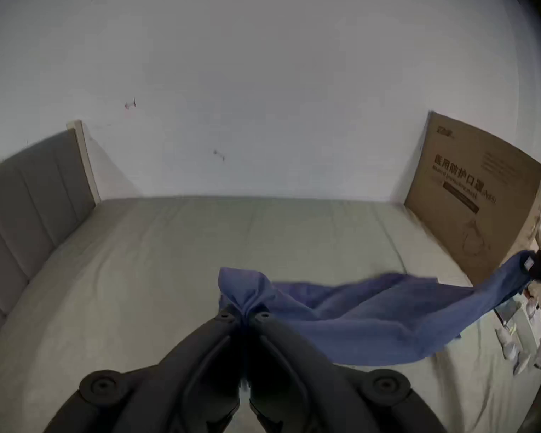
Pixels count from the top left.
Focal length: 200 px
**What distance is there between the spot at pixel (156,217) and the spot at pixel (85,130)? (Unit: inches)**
19.6 in

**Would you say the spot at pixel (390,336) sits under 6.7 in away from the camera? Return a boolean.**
False

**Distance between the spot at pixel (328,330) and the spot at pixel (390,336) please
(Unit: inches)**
5.6 in

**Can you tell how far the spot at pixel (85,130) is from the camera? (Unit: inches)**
20.7 in

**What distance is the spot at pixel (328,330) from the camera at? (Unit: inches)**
12.8 in

